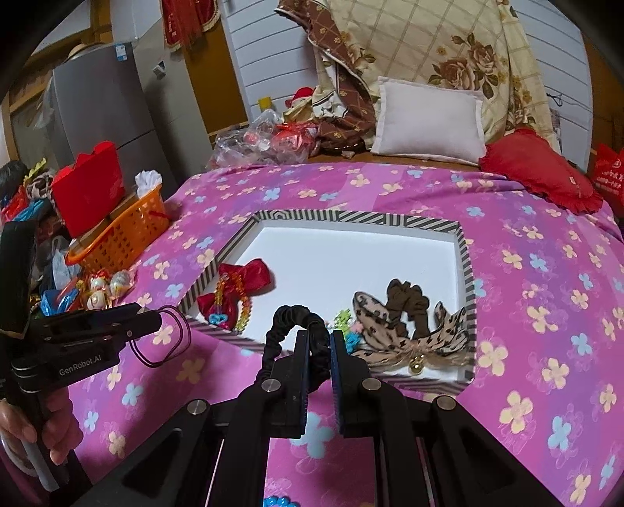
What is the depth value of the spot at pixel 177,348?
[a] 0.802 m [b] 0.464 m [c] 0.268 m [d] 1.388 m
c
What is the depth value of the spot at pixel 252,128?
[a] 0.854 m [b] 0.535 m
a
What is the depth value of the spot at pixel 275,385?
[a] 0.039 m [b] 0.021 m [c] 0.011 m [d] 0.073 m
d
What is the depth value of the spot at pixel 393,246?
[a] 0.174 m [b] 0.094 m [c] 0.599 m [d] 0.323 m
d
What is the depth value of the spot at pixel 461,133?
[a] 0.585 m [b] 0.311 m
a
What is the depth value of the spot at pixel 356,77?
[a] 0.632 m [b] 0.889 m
a
